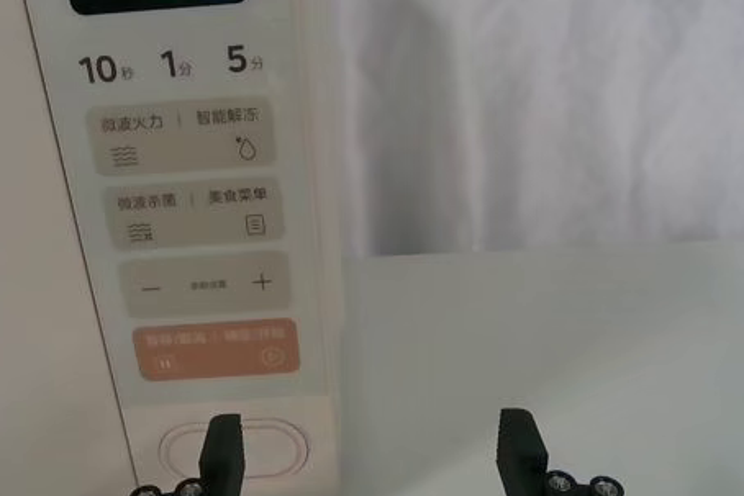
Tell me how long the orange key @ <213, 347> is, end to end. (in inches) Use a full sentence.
Judging from the image, the orange key @ <213, 347> is about 2.4 in long.

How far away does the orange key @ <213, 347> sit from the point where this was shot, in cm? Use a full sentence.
The distance from the camera to the orange key @ <213, 347> is 23.5 cm.

